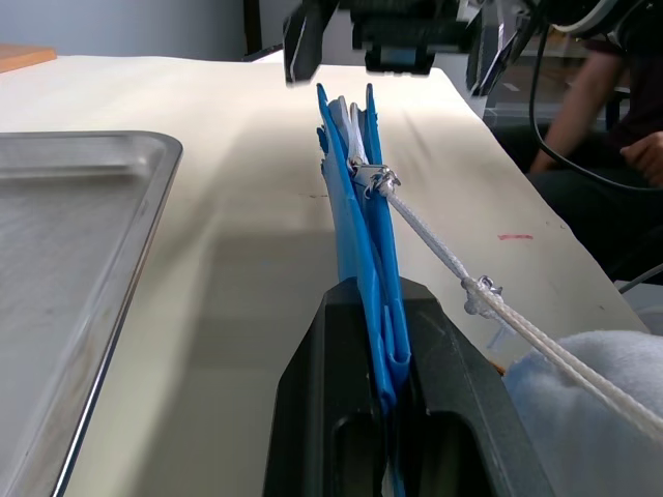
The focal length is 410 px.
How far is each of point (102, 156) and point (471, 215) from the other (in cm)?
25.2

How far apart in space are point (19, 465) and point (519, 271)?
0.706ft

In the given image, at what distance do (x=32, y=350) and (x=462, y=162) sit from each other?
0.968 ft

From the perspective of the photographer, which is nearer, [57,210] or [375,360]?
[375,360]

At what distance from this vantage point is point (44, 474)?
0.112 m

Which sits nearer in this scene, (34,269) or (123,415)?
(123,415)

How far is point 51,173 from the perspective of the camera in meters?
0.282

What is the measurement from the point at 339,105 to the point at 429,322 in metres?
0.097

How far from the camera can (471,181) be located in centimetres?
29.3

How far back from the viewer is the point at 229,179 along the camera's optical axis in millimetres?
292

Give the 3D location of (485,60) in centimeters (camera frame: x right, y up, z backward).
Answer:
(6.0, 7.3, -16.0)

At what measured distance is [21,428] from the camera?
136 millimetres

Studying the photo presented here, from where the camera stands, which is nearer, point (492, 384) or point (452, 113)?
point (492, 384)

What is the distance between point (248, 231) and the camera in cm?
23.7

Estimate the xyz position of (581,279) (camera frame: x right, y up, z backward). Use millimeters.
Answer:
(125, -16, -204)

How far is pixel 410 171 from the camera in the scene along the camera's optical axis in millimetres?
306

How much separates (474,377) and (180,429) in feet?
0.373

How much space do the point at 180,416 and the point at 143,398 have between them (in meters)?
0.018

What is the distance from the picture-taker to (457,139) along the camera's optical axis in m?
0.364

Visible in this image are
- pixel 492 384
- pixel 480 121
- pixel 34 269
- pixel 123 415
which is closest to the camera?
pixel 492 384

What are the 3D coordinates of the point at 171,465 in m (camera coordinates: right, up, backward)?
(-0.051, -0.069, -0.127)

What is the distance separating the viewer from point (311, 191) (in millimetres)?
276

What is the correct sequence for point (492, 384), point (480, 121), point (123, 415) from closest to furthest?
1. point (492, 384)
2. point (123, 415)
3. point (480, 121)
